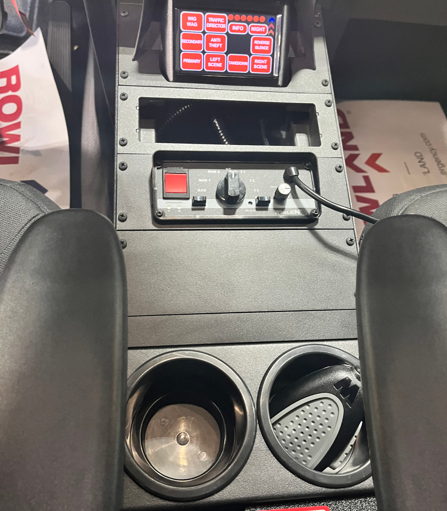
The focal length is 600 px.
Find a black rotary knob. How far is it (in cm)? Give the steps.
Location: (231, 188)
Opposite edges: (229, 203), (234, 170)
Apparent size = √((234 - 229)² + (203 - 170)²) = 33 px
Physical size ≈ 3.0 cm
Depth = focal length · physical size / apparent size = 600 · 3.0 / 33 = 54.5 cm
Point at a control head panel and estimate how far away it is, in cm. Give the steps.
Location: (230, 192)
Opposite edges: (152, 189), (318, 206)
Apparent size = √((318 - 152)² + (206 - 189)²) = 167 px
Physical size ≈ 15.4 cm
Depth = focal length · physical size / apparent size = 600 · 15.4 / 167 = 55.3 cm
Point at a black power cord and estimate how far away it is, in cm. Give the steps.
Location: (326, 202)
Opposite edges: (284, 174), (372, 223)
Apparent size = √((372 - 284)² + (223 - 174)²) = 101 px
Physical size ≈ 9.3 cm
Depth = focal length · physical size / apparent size = 600 · 9.3 / 101 = 55.2 cm
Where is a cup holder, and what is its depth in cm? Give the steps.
Location: (187, 425)
Opposite edges: (181, 501), (193, 351)
Apparent size = √((193 - 181)² + (501 - 351)²) = 150 px
Physical size ≈ 12.2 cm
Depth = focal length · physical size / apparent size = 600 · 12.2 / 150 = 48.8 cm
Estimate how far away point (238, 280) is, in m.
0.52
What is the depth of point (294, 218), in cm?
55.2
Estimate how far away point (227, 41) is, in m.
0.59
